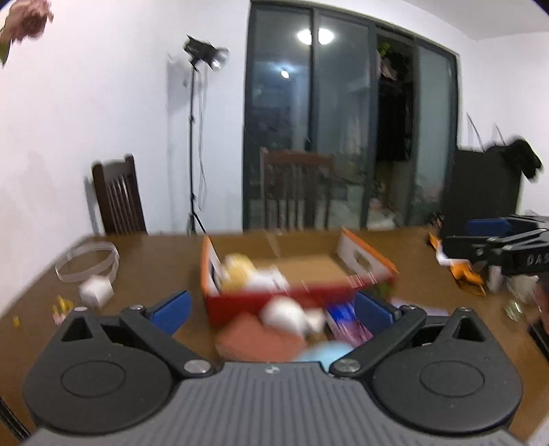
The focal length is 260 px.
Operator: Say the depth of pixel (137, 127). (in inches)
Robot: Its depth is about 46.3 inches.
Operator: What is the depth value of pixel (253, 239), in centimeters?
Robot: I'd estimate 58.2 centimeters.
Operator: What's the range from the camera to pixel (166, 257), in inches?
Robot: Approximately 23.9 inches.
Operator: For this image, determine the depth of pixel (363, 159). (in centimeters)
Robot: The depth is 227.9 centimeters.
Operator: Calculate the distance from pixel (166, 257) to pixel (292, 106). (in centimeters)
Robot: ~187.6 centimeters
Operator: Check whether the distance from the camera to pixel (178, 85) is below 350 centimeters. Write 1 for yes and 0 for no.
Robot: 1
